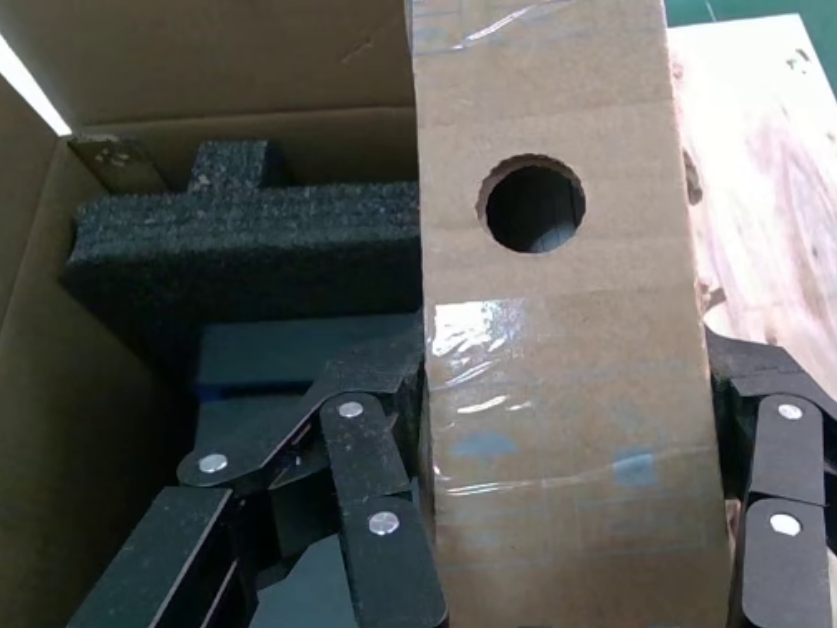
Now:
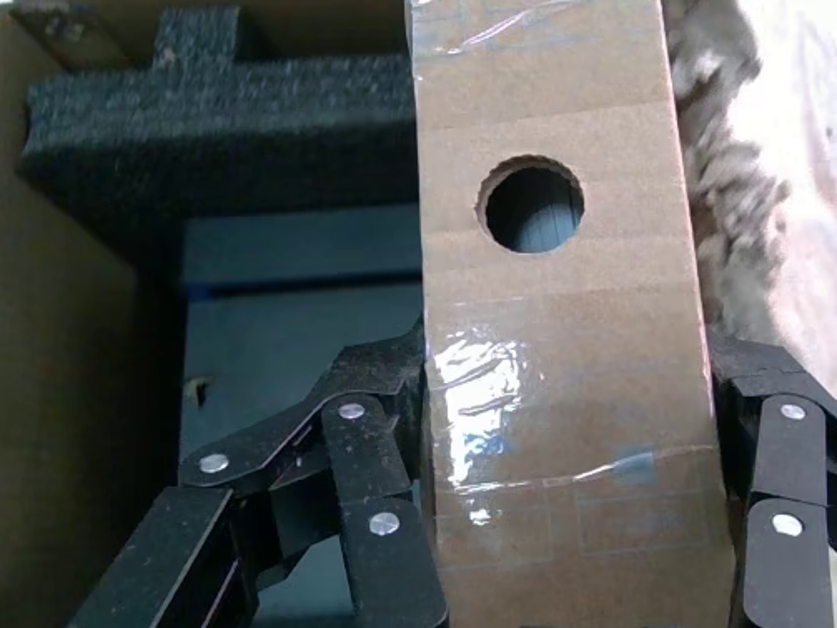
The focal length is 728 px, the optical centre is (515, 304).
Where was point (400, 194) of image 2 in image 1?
[400, 304]
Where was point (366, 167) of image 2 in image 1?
[371, 279]
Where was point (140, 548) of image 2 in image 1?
on the gripper
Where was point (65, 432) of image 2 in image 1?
[76, 524]
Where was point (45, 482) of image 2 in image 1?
[53, 572]
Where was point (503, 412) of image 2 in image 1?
moved
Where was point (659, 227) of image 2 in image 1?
moved
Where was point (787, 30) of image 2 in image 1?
[773, 159]
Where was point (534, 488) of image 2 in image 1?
moved
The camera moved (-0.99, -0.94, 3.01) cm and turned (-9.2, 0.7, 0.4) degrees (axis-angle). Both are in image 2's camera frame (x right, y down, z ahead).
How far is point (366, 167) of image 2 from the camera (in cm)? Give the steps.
Same point in image 1: (371, 279)
Lens distortion: small
Without the rotation = (371, 279) rotated by (9.2, -0.7, -0.4) degrees = (358, 161)
Parallax in x = 358 − 366 = -8 px, too small to triangulate
Depth by eye ≈ 37.6 cm
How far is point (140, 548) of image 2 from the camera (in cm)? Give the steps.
Same point in image 1: it moves with the camera, so can't triangulate
Depth by eye ≈ 8.9 cm
